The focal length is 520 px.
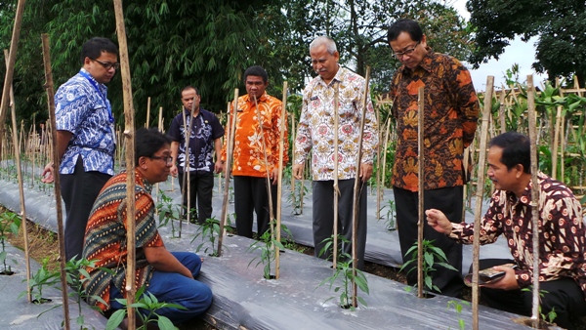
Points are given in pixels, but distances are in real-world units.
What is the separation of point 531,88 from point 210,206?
9.79 ft

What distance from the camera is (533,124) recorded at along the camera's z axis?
166 cm

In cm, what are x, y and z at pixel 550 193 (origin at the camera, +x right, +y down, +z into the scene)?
(100, 11, 202)

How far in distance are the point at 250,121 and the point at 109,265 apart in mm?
1693

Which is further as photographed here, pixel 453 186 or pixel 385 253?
pixel 385 253

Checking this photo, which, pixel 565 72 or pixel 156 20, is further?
pixel 565 72

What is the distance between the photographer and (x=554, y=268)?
2.04m

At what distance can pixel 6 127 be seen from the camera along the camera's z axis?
15484 mm

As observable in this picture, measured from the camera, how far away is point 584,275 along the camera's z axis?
2053 millimetres

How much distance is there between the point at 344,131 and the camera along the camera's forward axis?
112 inches

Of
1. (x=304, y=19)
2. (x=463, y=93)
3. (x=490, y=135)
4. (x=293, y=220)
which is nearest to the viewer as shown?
(x=463, y=93)

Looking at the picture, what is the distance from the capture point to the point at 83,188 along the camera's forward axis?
263cm

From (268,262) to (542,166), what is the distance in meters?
2.63

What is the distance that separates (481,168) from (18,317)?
1.88 meters

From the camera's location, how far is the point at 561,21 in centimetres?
1241

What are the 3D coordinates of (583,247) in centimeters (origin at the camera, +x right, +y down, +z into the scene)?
(112, 32, 201)

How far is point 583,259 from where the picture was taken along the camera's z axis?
2.04m

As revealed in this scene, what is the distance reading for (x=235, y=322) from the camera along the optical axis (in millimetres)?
2270

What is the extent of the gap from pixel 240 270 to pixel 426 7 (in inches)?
403

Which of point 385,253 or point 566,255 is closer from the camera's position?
point 566,255

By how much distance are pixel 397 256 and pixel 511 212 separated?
1241 millimetres

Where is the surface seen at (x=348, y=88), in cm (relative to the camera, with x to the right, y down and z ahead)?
(30, -41, 280)

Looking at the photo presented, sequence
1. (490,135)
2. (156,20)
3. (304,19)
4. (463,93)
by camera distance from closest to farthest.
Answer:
(463,93), (490,135), (156,20), (304,19)
